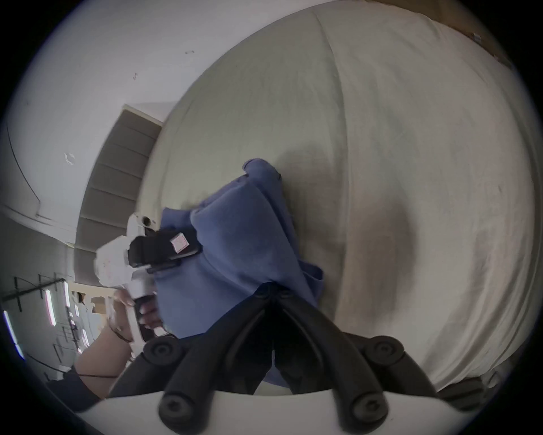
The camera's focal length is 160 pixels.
How far from the camera would you say point (301, 172) is?
124 mm.

Based on this photo, what's the distance between point (367, 118) and point (301, 172)?
73 mm.

Between point (366, 222) and point (237, 156), which is at greater depth?
Point (237, 156).

Let me know the depth of point (257, 108).
181 mm.

From where this photo was taken, how far away is point (367, 118)?
98 mm.

Is point (306, 254) less than 200 mm away from where the picture was taken? True or false?
True.

Let me check the distance from point (306, 254) to point (237, 156).
134 mm.

